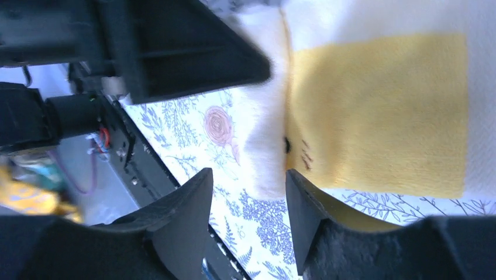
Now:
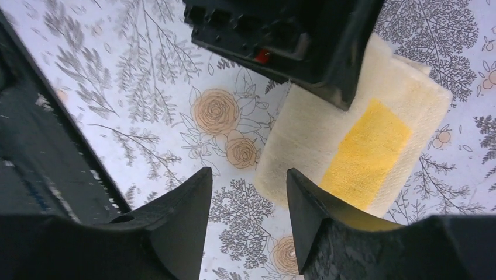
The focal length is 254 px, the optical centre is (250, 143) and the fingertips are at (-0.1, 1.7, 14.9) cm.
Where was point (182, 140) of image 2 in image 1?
[207, 155]
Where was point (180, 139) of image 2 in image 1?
[206, 155]
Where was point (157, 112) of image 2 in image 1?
[188, 138]
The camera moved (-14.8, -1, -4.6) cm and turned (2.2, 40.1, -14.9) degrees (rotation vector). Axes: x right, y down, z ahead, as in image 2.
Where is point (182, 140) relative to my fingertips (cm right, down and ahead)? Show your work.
In image 1: (207, 155)
Lens distortion: small
Corrected for the turn = (207, 155) rotated by (-2.2, -40.1, 14.9) degrees = (-52, 124)
Disparity in x = -52 - 182 = -234 px
Pixels from centre = -52 - 250 = -302 px
Depth = (focal length * move right - pixels from centre * move ahead) / disparity = (254 * (-14.8) - (-302) * (-4.6)) / (-234) = (-3759.2 - 1389.2) / (-234) = -5148.4 / (-234) = 22.0 cm
Right of the camera = (x - centre x) * depth / focal length = (182 - 250) * 22.0 / 254 = -5.9 cm
Down from the camera = (y - centre y) * depth / focal length = (140 - 143) * 22.0 / 254 = -0.3 cm
From the fingertips = (right, down, depth) - fingertips = (-5.9, -0.3, 22.0) - (-0.1, 1.7, 14.9) = (-5.8, -2.0, 7.1) cm
Between the fingers? no
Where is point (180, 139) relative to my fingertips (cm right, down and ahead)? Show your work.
In image 1: (206, 155)
Lens distortion: small
Corrected for the turn = (206, 155) rotated by (-2.2, -40.1, 14.9) degrees = (-54, 124)
Disparity in x = -54 - 180 = -234 px
Pixels from centre = -54 - 250 = -304 px
Depth = (focal length * move right - pixels from centre * move ahead) / disparity = (254 * (-14.8) - (-304) * (-4.6)) / (-234) = (-3759.2 - 1398.4) / (-234) = -5157.6 / (-234) = 22.0 cm
Right of the camera = (x - centre x) * depth / focal length = (180 - 250) * 22.0 / 254 = -6.1 cm
Down from the camera = (y - centre y) * depth / focal length = (139 - 143) * 22.0 / 254 = -0.3 cm
From the fingertips = (right, down, depth) - fingertips = (-6.1, -0.3, 22.0) - (-0.1, 1.7, 14.9) = (-6.0, -2.0, 7.1) cm
Between the fingers? no
